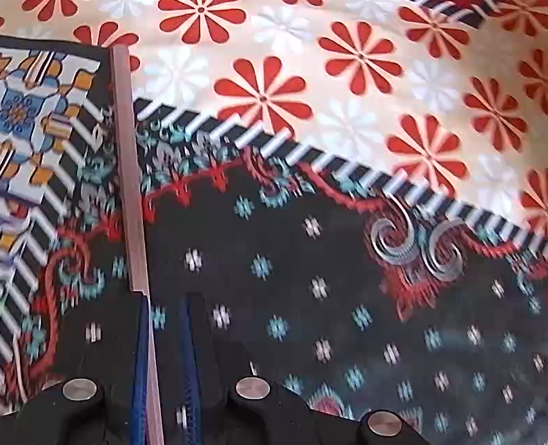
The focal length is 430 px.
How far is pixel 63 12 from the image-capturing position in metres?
0.163

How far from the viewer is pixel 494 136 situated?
17.9 cm

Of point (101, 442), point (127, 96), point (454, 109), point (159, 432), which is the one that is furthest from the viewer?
point (454, 109)

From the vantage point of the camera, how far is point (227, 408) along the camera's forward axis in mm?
75

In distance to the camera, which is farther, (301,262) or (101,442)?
(301,262)

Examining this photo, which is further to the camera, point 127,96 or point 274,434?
point 127,96

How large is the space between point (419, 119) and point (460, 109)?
0.025m

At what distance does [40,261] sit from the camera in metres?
0.141

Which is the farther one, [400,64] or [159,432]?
[400,64]

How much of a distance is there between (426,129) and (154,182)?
0.379ft

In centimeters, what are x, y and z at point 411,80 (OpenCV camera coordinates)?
(6.5, -6.1, 17.8)

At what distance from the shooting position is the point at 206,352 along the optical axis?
89mm

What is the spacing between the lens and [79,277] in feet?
0.466

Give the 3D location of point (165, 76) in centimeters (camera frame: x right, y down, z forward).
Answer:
(-4.2, -5.9, 16.1)

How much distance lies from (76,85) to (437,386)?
191 mm

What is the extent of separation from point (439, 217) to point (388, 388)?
6.9 centimetres

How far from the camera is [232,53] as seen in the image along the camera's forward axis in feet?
0.548

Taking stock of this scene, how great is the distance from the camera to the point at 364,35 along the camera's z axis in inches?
7.04

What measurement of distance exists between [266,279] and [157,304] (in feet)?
0.131

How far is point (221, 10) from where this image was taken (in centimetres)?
17.0

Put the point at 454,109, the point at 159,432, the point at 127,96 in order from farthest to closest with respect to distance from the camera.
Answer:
the point at 454,109
the point at 127,96
the point at 159,432

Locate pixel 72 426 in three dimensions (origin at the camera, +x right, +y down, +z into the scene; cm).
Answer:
(-3.1, 3.5, 6.0)

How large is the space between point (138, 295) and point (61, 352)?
2.20 inches
